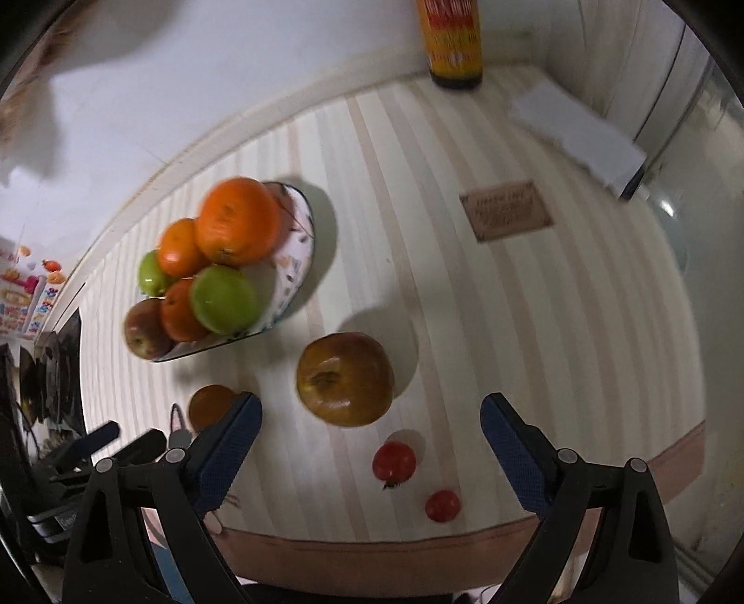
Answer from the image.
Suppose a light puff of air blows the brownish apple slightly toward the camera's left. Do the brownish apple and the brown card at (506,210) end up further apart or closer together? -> Further apart.
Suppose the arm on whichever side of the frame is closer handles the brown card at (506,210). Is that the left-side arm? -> No.
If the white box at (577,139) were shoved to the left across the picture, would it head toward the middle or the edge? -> The middle.
